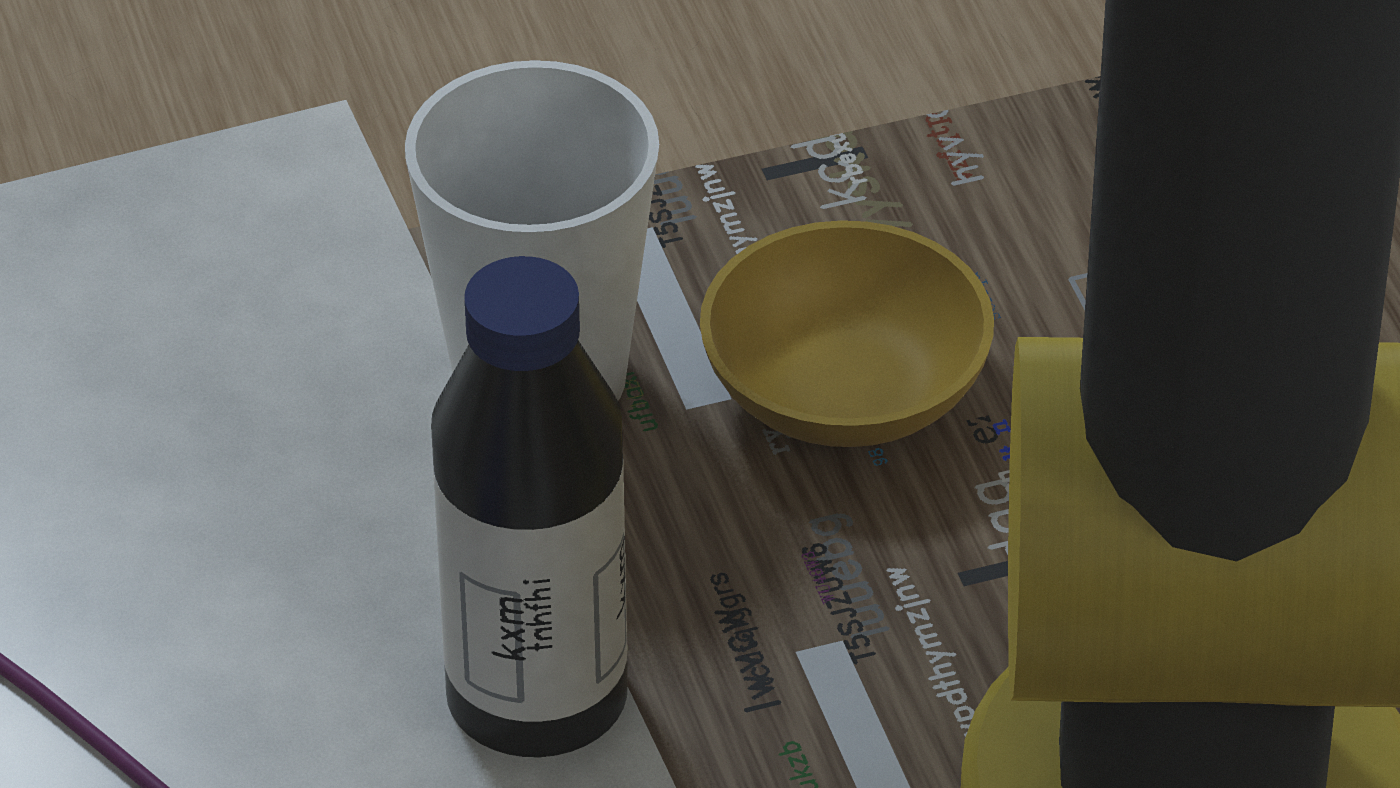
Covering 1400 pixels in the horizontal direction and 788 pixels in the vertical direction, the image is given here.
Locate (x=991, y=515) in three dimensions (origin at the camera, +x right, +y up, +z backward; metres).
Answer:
(0.084, -0.035, -1.629)

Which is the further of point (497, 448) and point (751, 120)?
point (751, 120)

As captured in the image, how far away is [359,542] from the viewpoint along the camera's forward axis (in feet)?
5.31

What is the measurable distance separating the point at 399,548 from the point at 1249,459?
33.1 centimetres

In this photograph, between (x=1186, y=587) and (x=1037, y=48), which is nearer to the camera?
(x=1186, y=587)

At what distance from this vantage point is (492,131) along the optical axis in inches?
64.38

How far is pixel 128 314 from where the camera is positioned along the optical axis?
1687 millimetres

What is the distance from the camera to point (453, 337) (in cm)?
163.3

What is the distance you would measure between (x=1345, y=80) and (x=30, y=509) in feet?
1.64

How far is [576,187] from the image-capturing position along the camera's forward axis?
1.65 metres

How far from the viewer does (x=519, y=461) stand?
148.2 cm

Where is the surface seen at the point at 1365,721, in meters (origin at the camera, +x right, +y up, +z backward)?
(0.181, -0.089, -1.525)

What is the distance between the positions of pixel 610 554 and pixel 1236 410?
0.743 ft

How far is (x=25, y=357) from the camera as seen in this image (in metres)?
1.67

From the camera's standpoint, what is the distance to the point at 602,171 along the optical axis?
1.64 metres

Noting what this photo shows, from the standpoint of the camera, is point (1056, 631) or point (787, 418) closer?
point (1056, 631)

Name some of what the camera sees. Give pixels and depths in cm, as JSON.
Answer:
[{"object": "bowl", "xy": [846, 331], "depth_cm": 167.8}]

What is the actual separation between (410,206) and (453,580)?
115.3 cm
